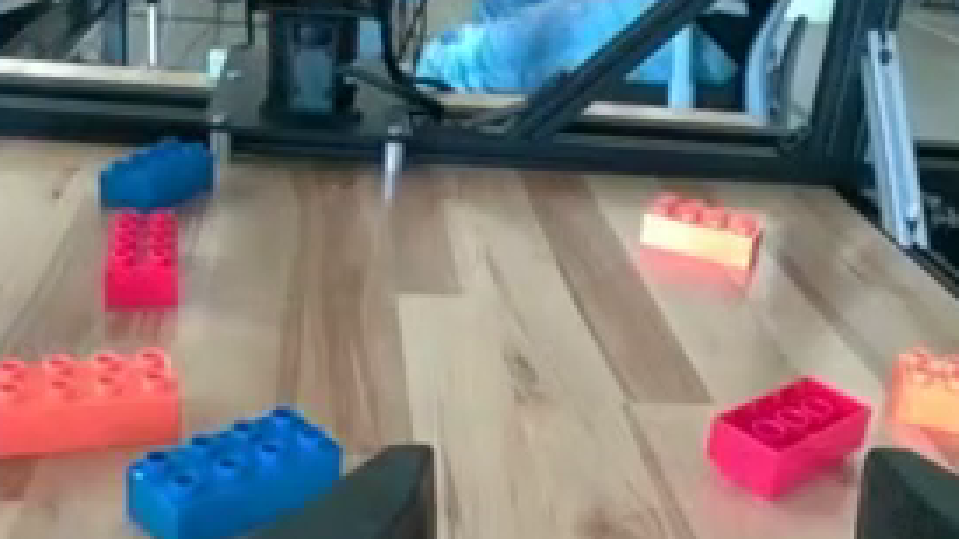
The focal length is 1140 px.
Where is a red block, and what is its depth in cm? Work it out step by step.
Pixel: (792, 432)
Endpoints: (770, 394), (809, 473)
Apparent size = √((809 - 770)² + (473 - 394)²) = 88 px
Physical size ≈ 3.6 cm
Depth = focal length · physical size / apparent size = 1140 · 3.6 / 88 = 46.6 cm
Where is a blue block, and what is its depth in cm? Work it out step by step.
Pixel: (243, 474)
Endpoints: (135, 518), (335, 443)
Apparent size = √((335 - 135)² + (518 - 443)²) = 214 px
Physical size ≈ 6.8 cm
Depth = focal length · physical size / apparent size = 1140 · 6.8 / 214 = 36.2 cm
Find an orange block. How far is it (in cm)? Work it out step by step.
Pixel: (71, 404)
Endpoints: (79, 363), (86, 447)
Apparent size = √((86 - 79)² + (447 - 363)²) = 84 px
Physical size ≈ 3.1 cm
Depth = focal length · physical size / apparent size = 1140 · 3.1 / 84 = 42.1 cm
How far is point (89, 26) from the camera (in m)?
2.37
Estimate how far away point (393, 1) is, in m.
0.70
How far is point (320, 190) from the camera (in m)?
0.67
